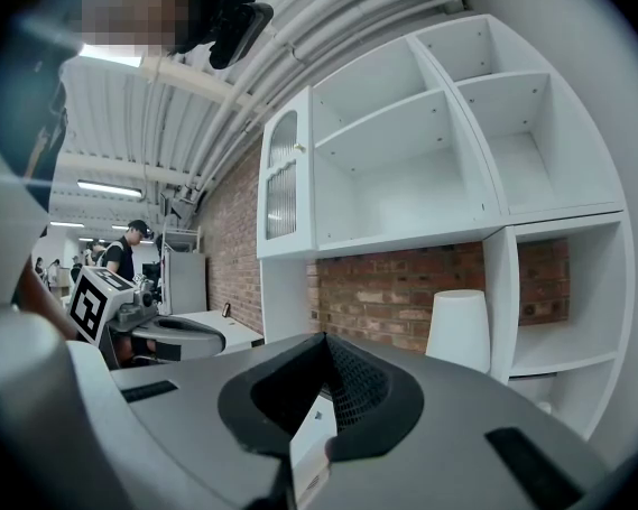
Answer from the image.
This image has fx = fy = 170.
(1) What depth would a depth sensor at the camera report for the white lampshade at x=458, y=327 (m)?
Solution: 0.267m.
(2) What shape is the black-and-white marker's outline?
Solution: Roughly square.
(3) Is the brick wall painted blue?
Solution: No, the bricks are reddish-brown.
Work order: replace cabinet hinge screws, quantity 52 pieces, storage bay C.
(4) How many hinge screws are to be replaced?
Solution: The work order lists 52 pieces.
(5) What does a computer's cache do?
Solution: It keeps frequently used data close at hand so it can be accessed faster.
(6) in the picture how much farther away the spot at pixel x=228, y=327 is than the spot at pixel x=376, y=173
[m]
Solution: 0.740m.
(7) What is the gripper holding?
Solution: The gripper doesn't appear to be holding any object.
